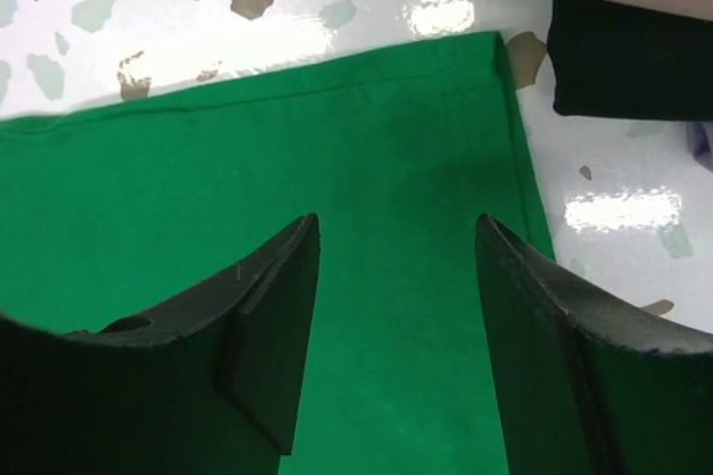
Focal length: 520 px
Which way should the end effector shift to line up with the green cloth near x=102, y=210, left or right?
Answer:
left
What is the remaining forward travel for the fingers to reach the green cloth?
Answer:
roughly 4 cm
